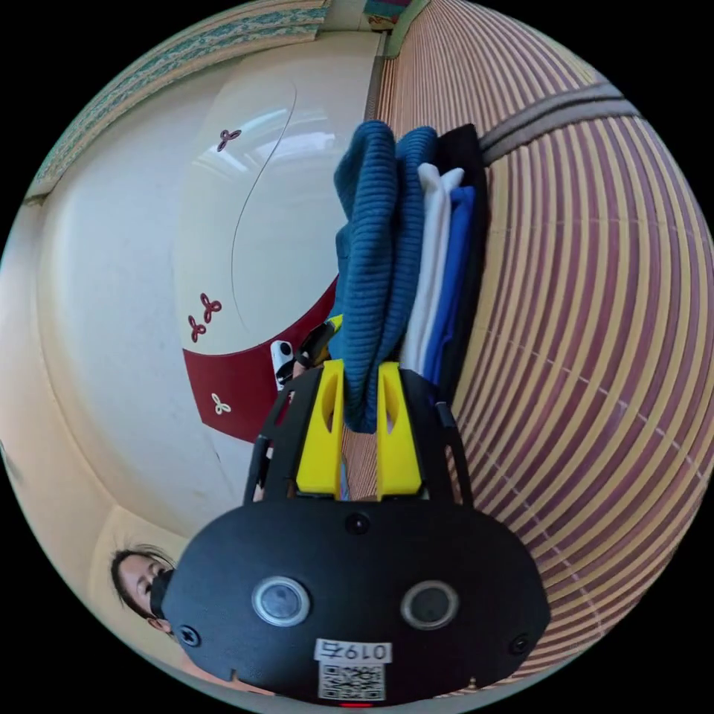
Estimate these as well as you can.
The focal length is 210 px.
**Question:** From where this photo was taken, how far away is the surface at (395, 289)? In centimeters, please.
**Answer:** It's roughly 9.8 centimeters from the lens.

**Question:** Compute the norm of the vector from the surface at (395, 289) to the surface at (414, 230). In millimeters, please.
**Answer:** My estimate is 31 millimeters.

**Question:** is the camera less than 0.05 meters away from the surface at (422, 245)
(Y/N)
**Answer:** N

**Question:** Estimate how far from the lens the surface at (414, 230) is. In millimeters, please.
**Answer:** Depth: 87 millimeters.

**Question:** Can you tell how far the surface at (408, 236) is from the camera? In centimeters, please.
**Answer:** It's roughly 8.8 centimeters from the lens.

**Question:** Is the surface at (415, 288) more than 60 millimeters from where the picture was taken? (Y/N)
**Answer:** Y

